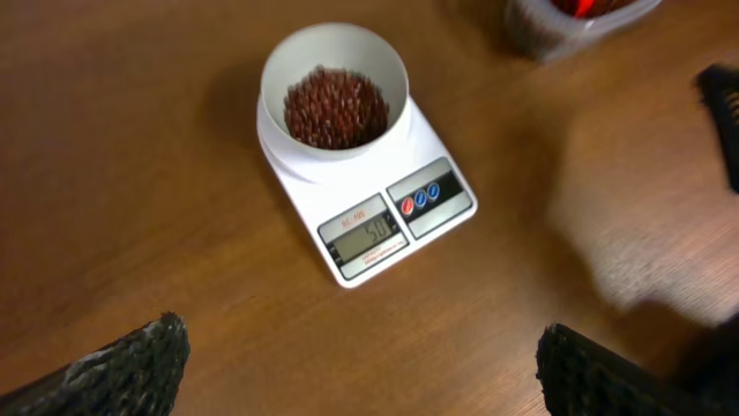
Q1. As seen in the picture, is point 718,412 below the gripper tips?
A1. yes

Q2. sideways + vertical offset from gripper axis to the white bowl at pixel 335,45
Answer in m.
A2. 0.031 m to the left, then 0.056 m up

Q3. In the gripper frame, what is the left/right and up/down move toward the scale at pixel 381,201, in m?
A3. 0.010 m to the right, then 0.075 m down

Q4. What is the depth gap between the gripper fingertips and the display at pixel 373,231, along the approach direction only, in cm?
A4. 22.8 cm

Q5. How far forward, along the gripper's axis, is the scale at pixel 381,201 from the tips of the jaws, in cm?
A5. 24.4 cm

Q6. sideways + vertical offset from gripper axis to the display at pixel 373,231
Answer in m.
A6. 0.003 m to the right, then 0.098 m down

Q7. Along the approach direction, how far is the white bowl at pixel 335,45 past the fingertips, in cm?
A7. 29.3 cm

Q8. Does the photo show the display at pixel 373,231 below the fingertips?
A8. no

